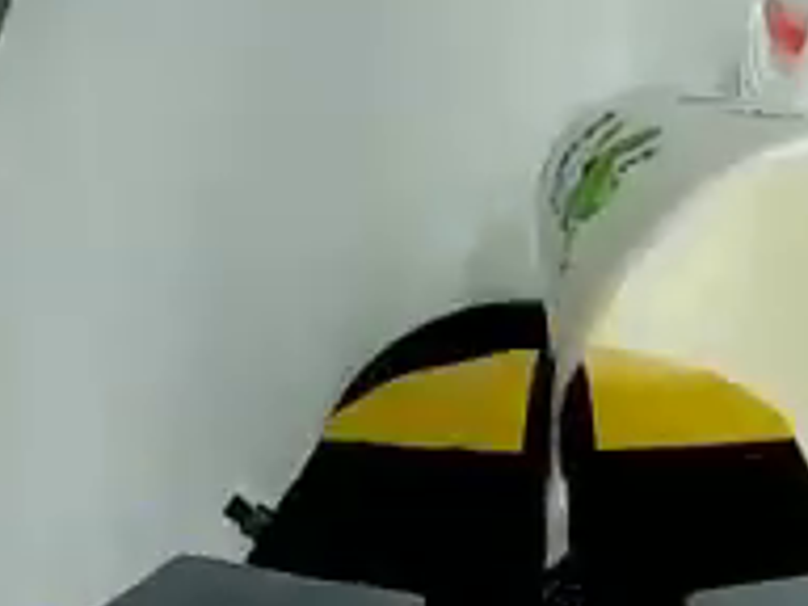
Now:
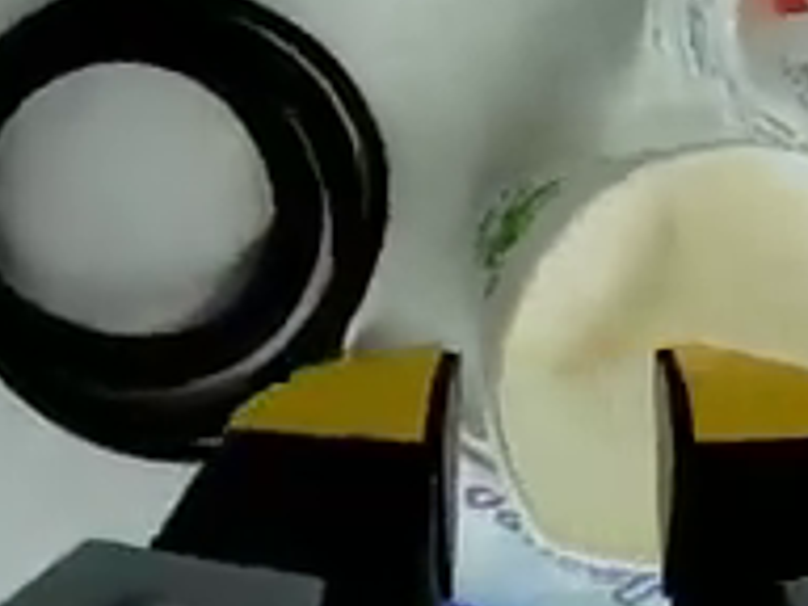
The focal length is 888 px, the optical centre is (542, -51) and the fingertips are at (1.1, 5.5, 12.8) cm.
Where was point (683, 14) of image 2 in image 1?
[757, 104]
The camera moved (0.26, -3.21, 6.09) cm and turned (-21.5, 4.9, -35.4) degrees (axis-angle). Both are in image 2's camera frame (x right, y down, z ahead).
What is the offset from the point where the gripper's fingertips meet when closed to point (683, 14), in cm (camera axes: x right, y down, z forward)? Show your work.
Match in image 1: (757, 104)
Lens distortion: too large to triangulate
Estimated depth ≈ 19.1 cm
Right of the camera = (x - centre x) * depth / focal length = (683 - 542) * 19.1 / 888 = 3.0 cm
Down from the camera = (y - centre y) * depth / focal length = (14 - (-51)) * 19.1 / 888 = 1.4 cm
Offset = (right, down, depth) - fingertips = (3.0, 1.4, 19.1) - (1.1, 5.5, 12.8) = (1.9, -4.1, 6.3) cm
Between the fingers? no
